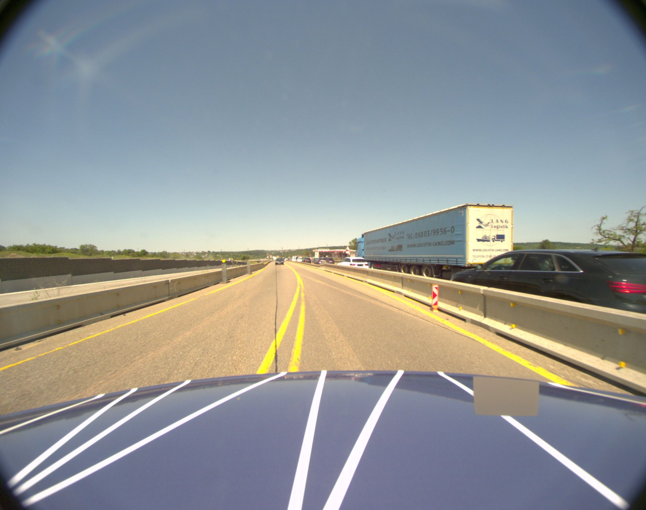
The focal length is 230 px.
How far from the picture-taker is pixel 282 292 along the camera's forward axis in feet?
34.1

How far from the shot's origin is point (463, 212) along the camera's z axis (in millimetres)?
10793

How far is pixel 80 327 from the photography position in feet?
18.1

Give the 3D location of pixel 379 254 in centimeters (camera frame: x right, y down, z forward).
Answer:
(489, -31, 2022)

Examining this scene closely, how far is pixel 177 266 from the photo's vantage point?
79.7 m

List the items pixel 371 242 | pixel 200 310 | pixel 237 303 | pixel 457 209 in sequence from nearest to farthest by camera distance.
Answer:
pixel 200 310
pixel 237 303
pixel 457 209
pixel 371 242

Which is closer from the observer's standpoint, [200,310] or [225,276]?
[200,310]

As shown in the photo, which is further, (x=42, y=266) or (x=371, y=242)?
(x=42, y=266)

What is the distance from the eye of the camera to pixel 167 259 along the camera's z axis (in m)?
72.6

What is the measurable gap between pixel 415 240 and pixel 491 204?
4913 millimetres

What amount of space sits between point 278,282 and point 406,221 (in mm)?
9625

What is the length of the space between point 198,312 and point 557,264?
29.6ft

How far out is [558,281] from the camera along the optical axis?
4.12 m

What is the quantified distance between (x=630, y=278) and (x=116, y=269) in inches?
2697

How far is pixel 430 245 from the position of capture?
1328cm

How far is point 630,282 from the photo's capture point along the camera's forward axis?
3215 mm

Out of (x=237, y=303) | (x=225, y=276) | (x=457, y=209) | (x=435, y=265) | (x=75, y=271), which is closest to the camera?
(x=237, y=303)

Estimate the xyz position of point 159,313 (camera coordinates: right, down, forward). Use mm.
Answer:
(-5250, 1784, 7217)

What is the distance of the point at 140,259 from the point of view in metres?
58.6

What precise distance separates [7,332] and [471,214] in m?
14.4

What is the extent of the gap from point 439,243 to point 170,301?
13.1 m

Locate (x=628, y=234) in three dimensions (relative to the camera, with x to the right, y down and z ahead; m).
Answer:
(45.12, -3.38, 33.59)

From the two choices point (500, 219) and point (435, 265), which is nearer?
point (500, 219)
